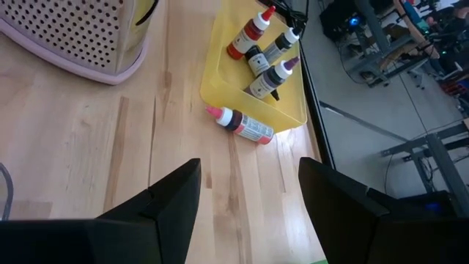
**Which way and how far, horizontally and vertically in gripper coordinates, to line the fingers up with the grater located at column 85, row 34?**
left 0.161 m, up 0.062 m

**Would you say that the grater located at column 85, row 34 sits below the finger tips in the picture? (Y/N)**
N

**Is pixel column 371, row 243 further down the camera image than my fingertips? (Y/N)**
Y

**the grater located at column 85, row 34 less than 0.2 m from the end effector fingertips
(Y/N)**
N

